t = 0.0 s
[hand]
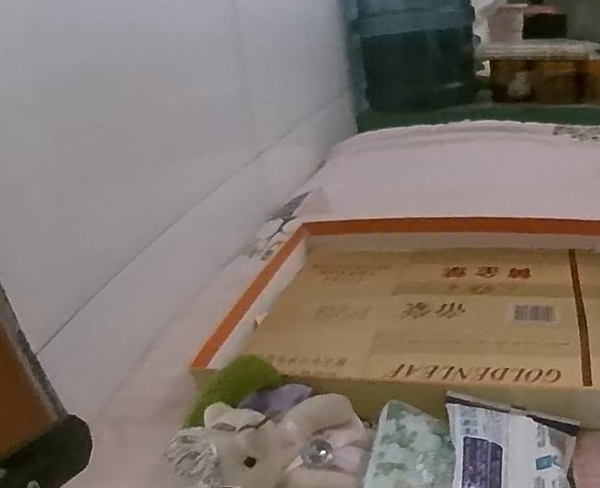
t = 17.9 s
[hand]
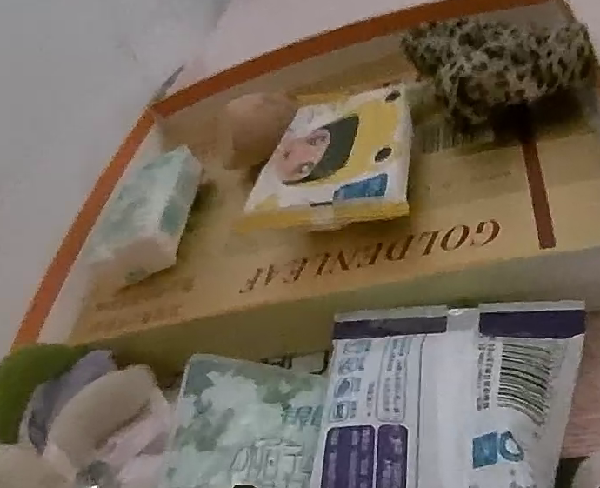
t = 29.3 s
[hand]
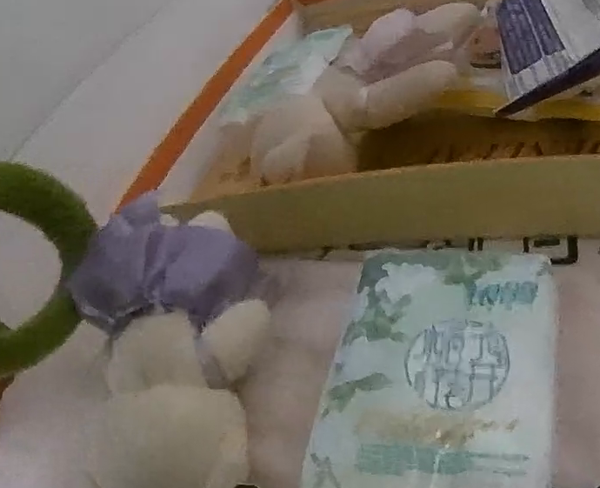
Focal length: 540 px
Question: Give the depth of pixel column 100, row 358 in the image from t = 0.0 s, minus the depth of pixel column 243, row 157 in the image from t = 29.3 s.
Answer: 14.4 centimeters

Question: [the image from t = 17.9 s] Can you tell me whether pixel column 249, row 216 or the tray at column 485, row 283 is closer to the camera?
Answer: the tray at column 485, row 283

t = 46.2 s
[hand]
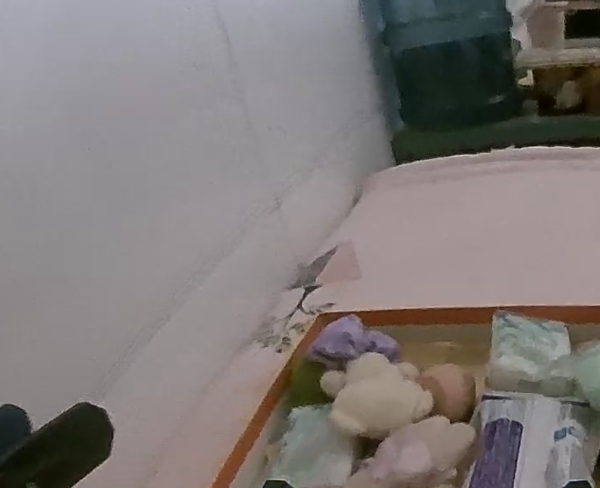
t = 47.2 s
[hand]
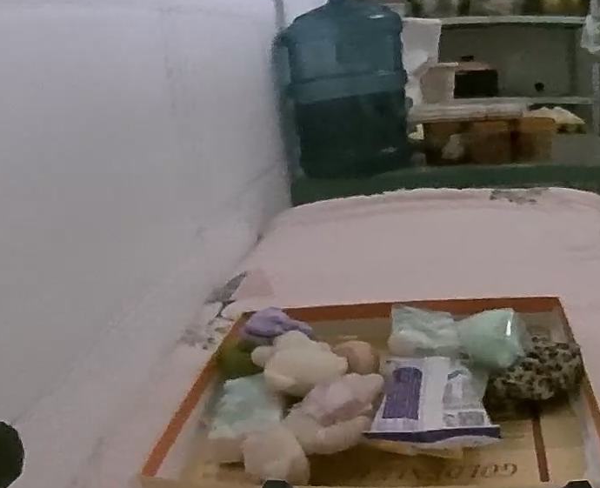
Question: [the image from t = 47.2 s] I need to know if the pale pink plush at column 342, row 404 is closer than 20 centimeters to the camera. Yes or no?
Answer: no

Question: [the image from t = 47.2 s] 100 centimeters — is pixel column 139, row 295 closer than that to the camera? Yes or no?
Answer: yes

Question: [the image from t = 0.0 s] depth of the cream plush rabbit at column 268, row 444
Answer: about 22.9 centimeters

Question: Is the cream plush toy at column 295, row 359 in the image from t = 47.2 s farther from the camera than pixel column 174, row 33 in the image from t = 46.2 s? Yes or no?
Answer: no

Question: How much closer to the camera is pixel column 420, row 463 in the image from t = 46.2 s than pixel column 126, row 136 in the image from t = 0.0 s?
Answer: 22.3 centimeters

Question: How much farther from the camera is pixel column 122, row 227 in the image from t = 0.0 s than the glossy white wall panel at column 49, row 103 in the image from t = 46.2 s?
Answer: 9.9 centimeters

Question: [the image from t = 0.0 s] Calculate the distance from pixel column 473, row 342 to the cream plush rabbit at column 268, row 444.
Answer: about 17.7 centimeters

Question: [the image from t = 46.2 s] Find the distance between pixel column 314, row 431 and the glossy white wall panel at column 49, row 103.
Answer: about 29.3 centimeters

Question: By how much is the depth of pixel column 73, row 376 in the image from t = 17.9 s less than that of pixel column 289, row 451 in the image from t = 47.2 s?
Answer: 10.6 centimeters

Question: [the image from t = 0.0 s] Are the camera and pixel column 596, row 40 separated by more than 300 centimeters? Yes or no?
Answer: no

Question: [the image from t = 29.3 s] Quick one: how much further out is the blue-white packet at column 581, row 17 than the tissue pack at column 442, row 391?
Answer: about 4.2 centimeters

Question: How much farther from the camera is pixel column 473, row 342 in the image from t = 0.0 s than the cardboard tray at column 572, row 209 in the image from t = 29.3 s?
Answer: 20.2 centimeters

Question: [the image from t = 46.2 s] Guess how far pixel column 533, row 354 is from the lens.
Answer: about 29.9 centimeters

